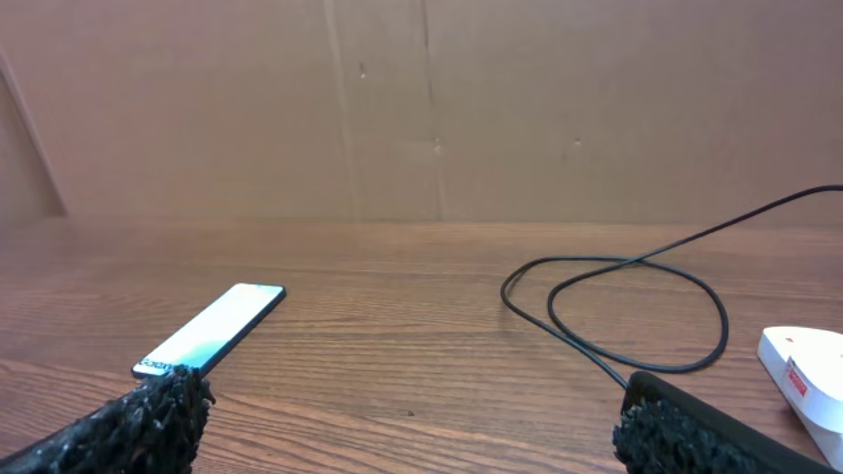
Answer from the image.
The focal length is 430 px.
Prompt: Reading the image from its left edge, does the white adaptor at column 797, row 357 come later than the phone at column 212, row 333?
(A) yes (B) no
Response: (A) yes

Prompt: Sliding the camera sideways to centre the white adaptor at column 797, row 357, which way should it move, right or left?
(A) left (B) right
Response: (B) right

Prompt: In the camera image, does the phone at column 212, row 333 fail to be on the gripper's left?
(A) no (B) yes
Response: (A) no

